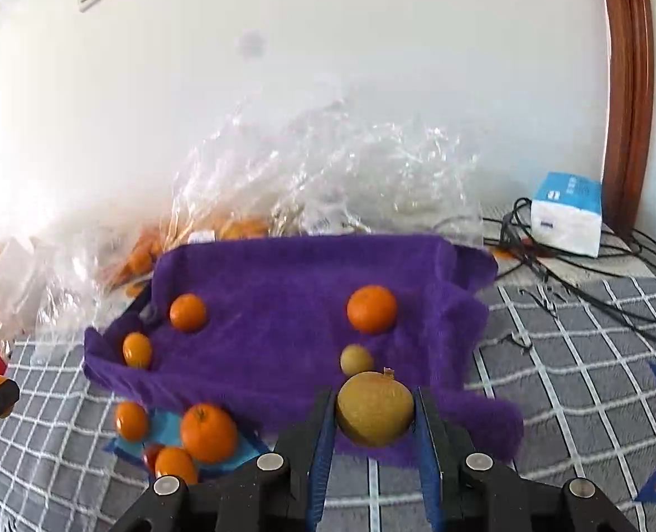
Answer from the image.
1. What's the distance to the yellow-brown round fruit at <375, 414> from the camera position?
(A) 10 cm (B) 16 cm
(A) 10 cm
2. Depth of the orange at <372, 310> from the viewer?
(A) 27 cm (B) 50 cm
(A) 27 cm
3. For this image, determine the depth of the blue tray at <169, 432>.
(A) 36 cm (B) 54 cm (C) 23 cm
(C) 23 cm
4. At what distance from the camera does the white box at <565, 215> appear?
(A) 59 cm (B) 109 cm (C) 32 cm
(C) 32 cm
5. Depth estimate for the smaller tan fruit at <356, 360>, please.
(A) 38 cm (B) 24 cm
(B) 24 cm
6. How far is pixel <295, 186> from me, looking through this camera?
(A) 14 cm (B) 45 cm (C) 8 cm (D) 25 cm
(B) 45 cm
